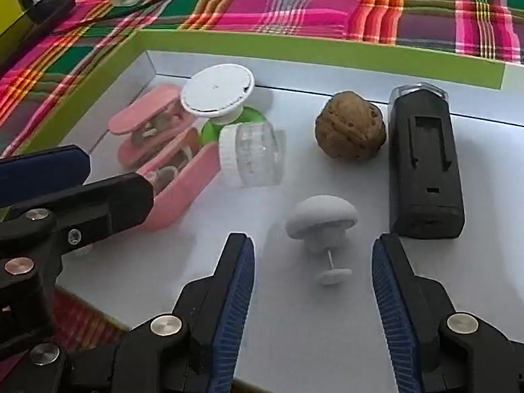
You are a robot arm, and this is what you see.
the walnut at column 351, row 129 real width	2.7 centimetres
the white mushroom-shaped knob at column 321, row 220 vs the walnut at column 351, row 129 nearer	The white mushroom-shaped knob
distance the walnut at column 351, row 129 to the white mushroom-shaped knob at column 321, row 220	4.3 centimetres
